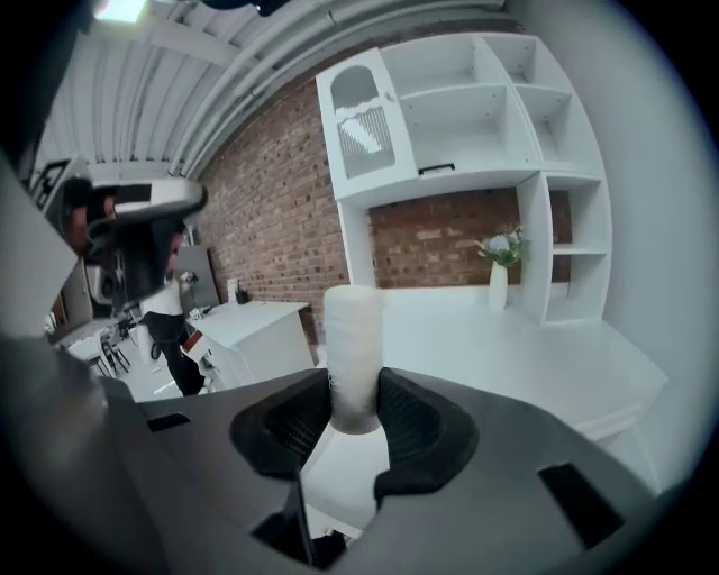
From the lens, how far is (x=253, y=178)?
1.157 metres

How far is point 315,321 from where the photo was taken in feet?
4.046

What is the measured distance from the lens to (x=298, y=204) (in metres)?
1.037

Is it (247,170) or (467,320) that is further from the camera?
(247,170)

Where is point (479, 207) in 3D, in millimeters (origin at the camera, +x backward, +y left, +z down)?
(-632, -554, -339)

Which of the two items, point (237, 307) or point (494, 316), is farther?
point (237, 307)

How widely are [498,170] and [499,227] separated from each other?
1.154ft

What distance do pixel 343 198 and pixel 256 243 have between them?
108.4cm

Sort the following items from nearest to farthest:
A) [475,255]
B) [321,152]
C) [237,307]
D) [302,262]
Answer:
[475,255] < [321,152] < [302,262] < [237,307]

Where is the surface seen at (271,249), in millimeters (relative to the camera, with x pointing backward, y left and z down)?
(-1242, 671, -254)

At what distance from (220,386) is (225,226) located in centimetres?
169.8

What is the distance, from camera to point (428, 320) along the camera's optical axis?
0.632 metres

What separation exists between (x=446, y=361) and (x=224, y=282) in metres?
2.303

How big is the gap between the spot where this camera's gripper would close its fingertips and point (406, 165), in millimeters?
557

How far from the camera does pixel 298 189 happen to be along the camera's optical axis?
3.304 ft

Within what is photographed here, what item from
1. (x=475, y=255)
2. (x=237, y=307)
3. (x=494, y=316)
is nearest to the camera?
(x=494, y=316)

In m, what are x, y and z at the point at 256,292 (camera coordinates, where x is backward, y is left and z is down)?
(-1.475, 0.948, 0.099)

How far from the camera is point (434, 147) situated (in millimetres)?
589

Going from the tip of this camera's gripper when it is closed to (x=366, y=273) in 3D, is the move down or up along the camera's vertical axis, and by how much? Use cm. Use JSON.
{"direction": "up", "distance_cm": 9.4}

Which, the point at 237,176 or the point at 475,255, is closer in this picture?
the point at 475,255

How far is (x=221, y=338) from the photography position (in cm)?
76.2

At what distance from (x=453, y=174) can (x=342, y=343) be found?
568 mm

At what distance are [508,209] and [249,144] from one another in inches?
75.54

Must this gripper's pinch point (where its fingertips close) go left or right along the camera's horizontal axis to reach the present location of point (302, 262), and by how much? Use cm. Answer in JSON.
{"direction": "left", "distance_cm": 36.5}

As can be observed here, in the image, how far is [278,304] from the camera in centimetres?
124.9

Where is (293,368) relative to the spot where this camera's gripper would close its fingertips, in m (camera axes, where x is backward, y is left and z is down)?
(-0.944, 0.423, 0.543)

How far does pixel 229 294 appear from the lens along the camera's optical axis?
5.221 feet
